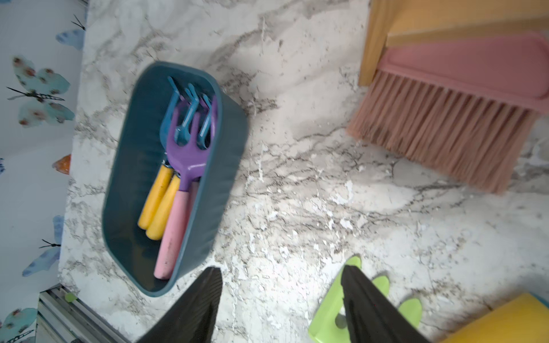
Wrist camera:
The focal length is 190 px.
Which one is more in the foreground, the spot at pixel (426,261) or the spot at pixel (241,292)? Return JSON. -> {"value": "spot at pixel (426,261)"}
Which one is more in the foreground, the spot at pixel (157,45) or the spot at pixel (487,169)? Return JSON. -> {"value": "spot at pixel (487,169)"}
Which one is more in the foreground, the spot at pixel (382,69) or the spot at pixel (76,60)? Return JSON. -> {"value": "spot at pixel (382,69)"}
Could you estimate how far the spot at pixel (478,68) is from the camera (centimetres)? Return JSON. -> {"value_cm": 15.2}
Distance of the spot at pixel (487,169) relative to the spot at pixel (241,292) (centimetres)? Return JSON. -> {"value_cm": 26.9}
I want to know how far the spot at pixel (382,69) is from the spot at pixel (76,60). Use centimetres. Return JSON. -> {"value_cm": 75.8}
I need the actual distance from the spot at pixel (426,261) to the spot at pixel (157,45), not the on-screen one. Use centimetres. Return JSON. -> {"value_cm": 47.8}
